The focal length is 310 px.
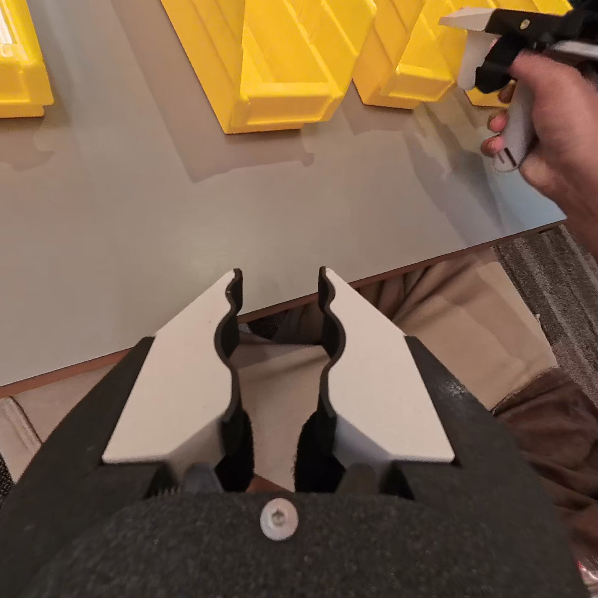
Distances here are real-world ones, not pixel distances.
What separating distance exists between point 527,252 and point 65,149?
183.4 centimetres

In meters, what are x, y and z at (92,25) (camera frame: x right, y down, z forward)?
(-0.167, -0.221, 0.245)

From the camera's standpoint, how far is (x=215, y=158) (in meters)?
0.25

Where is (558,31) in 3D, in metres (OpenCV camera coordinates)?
(0.198, -0.205, 0.251)

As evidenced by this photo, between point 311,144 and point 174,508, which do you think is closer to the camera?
point 174,508

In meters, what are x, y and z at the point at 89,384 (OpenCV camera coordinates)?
(-0.180, 0.073, 0.254)

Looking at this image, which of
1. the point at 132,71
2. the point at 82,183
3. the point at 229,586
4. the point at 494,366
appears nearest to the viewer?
the point at 229,586

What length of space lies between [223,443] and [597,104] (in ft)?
1.24

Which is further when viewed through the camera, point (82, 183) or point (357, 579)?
point (82, 183)

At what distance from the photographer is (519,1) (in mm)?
375

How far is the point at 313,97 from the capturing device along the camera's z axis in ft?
0.81

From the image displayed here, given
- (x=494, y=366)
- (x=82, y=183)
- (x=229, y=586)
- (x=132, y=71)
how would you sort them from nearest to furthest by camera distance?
(x=229, y=586), (x=82, y=183), (x=132, y=71), (x=494, y=366)

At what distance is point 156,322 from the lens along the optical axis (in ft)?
0.62

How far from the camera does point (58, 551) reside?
0.153 ft

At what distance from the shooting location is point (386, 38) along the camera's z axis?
0.979 feet

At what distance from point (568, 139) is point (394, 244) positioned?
0.16 meters

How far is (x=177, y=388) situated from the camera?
75mm

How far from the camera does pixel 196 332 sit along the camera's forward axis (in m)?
0.10

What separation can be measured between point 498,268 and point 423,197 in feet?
0.52

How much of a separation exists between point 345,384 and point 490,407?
1.049ft

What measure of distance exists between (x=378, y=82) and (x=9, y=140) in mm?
319

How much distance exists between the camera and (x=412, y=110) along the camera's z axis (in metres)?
0.39
